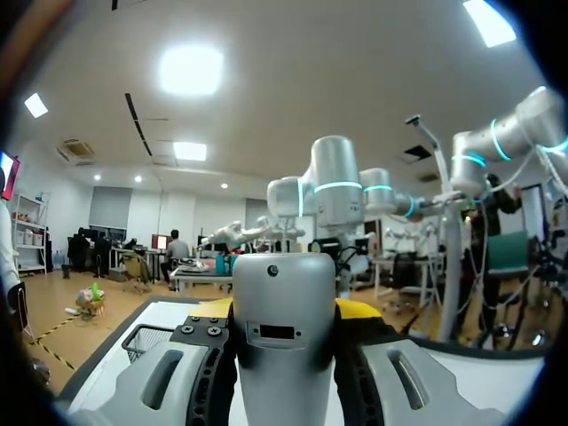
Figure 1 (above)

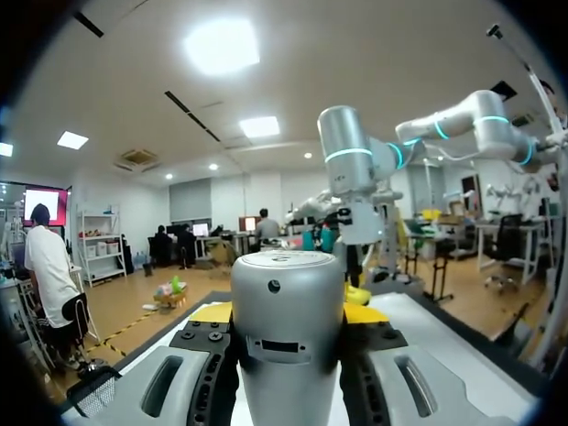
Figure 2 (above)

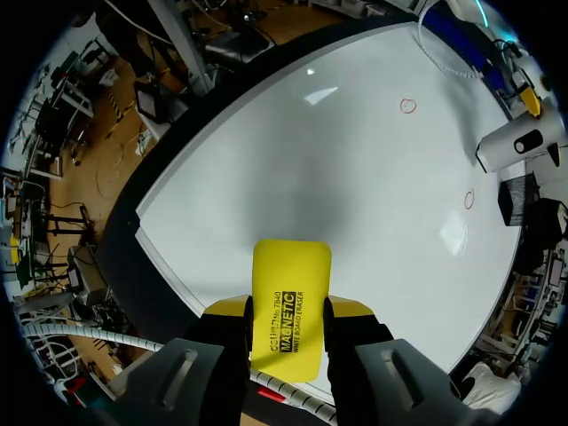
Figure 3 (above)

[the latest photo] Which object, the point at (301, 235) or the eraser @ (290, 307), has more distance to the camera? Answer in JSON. {"result": "point at (301, 235)"}
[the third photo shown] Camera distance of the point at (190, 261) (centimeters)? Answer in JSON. {"result_cm": 18}
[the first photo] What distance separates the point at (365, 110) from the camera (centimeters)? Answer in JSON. {"result_cm": 194}
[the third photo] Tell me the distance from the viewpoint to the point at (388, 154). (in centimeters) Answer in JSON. {"result_cm": 18}
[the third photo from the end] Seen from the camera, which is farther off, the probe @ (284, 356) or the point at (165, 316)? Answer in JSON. {"result": "point at (165, 316)"}
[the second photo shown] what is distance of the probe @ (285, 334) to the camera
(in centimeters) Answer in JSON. {"result_cm": 6}
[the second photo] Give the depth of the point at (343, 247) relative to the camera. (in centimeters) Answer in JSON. {"result_cm": 37}
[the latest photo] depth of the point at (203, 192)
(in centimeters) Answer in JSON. {"result_cm": 18}
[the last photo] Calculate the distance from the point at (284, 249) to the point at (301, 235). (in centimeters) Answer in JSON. {"result_cm": 7}
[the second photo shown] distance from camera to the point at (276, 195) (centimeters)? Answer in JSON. {"result_cm": 487}
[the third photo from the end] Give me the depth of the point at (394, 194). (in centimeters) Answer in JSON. {"result_cm": 70}
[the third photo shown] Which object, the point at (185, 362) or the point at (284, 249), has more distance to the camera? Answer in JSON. {"result": "point at (284, 249)"}
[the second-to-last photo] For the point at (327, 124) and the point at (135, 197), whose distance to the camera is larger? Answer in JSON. {"result": "point at (135, 197)"}
